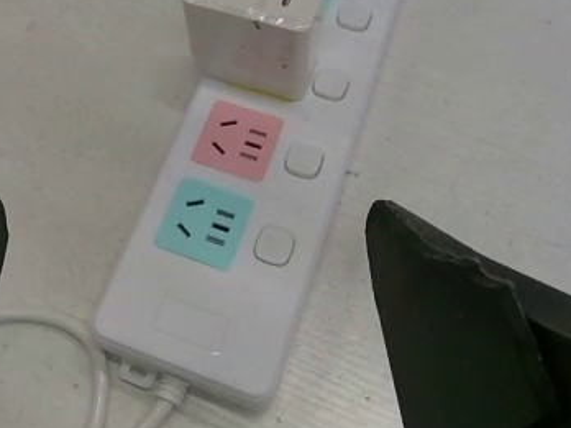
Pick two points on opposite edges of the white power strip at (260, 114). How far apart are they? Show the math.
Physical size ≈ 7.6 cm
Endpoints: (195, 93), (353, 146)
Apparent size = √((353 − 195)² + (146 − 93)²) = 167 px
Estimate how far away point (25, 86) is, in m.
0.348
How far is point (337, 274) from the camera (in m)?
0.292
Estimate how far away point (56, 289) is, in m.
0.296
